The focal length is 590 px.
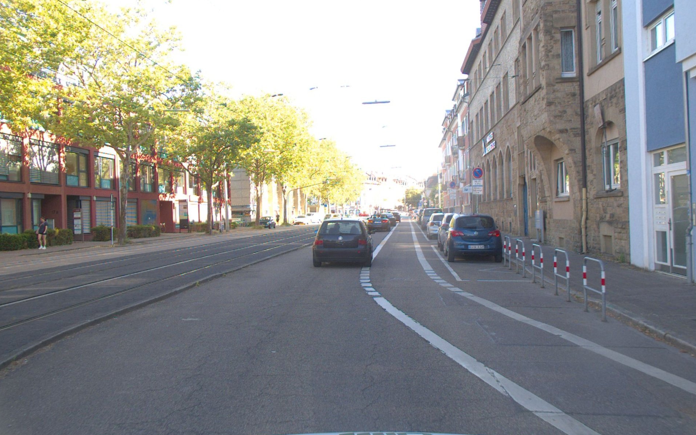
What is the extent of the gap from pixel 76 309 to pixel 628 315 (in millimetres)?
8310

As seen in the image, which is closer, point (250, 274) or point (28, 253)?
point (250, 274)

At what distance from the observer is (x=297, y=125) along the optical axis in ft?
225

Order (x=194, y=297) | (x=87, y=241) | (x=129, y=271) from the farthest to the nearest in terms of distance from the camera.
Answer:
(x=87, y=241) > (x=129, y=271) > (x=194, y=297)

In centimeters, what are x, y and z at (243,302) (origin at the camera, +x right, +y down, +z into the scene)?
(-181, 140, 1021)

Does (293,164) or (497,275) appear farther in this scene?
(293,164)

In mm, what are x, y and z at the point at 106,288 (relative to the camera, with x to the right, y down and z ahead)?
(-4802, 1350, 11810)

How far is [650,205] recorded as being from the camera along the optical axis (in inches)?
538

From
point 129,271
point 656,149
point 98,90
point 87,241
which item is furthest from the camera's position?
point 87,241

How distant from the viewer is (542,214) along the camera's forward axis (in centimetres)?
2434

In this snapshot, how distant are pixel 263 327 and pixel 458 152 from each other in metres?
58.4

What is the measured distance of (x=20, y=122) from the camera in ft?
92.4

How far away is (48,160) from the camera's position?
3825 centimetres

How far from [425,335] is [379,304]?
7.96 ft

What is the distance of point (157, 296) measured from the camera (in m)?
10.4

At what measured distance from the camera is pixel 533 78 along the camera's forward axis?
70.7ft

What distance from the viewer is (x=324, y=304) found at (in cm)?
988

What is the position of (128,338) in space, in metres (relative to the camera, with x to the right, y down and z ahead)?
(-2.76, 1.44, 7.46)

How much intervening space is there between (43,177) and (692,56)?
37.1 meters

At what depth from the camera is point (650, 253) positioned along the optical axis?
539 inches

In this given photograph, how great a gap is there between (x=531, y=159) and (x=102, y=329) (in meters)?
23.1

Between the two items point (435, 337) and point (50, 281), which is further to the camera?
point (50, 281)

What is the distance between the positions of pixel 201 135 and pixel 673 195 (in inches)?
1641
